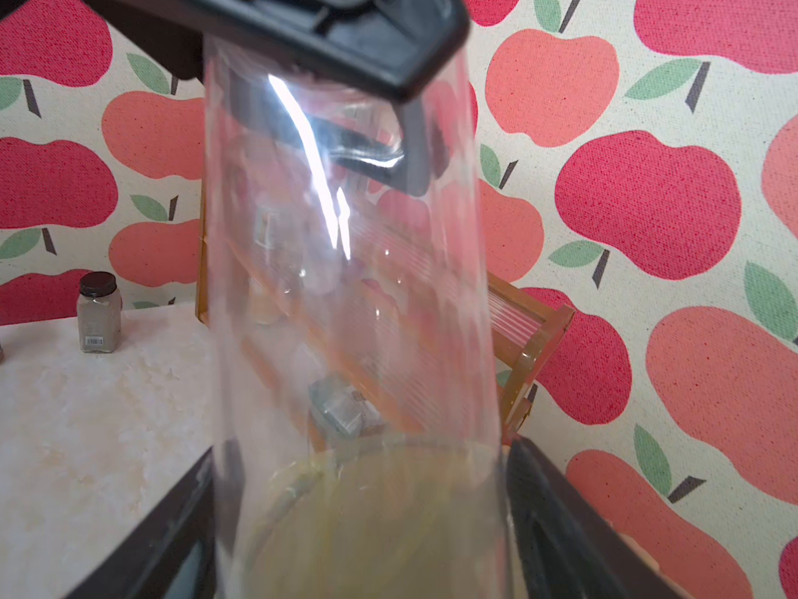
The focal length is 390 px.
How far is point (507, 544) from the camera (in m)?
0.082
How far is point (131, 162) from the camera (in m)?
0.614
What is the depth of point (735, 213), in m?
0.381
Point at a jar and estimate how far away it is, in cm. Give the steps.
Location: (98, 301)
Endpoints: (99, 271), (99, 352)
Size in pixels = 352 - 271 = 81 px
True size ~ 11.2 cm
Depth = focal length * true size / size in pixels = 390 * 11.2 / 81 = 53.9 cm
